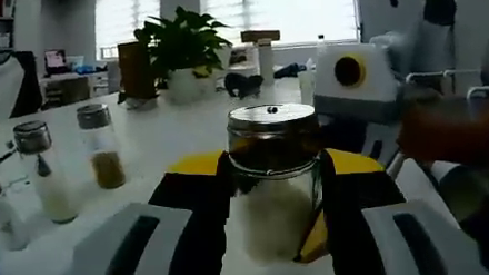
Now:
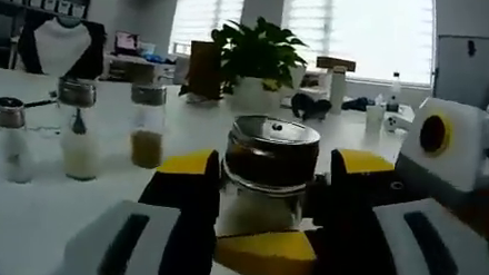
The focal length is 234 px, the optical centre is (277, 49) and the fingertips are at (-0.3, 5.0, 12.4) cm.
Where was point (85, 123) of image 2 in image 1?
[48, 164]
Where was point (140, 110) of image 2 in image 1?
[92, 135]
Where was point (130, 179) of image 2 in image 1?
[109, 203]
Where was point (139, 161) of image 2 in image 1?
[105, 184]
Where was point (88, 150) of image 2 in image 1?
[60, 188]
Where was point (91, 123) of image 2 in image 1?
[53, 161]
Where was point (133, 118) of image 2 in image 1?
[88, 143]
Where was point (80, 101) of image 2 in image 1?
[39, 148]
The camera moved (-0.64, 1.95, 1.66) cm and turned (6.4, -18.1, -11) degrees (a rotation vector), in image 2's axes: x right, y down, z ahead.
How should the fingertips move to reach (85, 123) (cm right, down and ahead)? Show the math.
Same point in image 1: (48, 164)
Lens distortion: too large to triangulate
Depth by eye ≈ 18.9 cm
Right of the camera ≈ -22.0 cm
Down from the camera ≈ 8.4 cm
From the fingertips = (right, down, depth) − fingertips = (-22.0, 8.4, 18.9) − (-0.3, 5.0, 12.4) = (-21.7, 3.4, 6.5) cm
If I closed now, would that point be between the fingertips? no
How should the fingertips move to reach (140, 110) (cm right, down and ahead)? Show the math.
Same point in image 1: (92, 135)
Lens distortion: too large to triangulate
Depth by eye ≈ 27.5 cm
Right of the camera ≈ -18.9 cm
Down from the camera ≈ 8.5 cm
From the fingertips = (right, down, depth) − fingertips = (-18.9, 8.5, 27.5) − (-0.3, 5.0, 12.4) = (-18.6, 3.5, 15.1) cm
If I closed now, would that point be between the fingertips? no
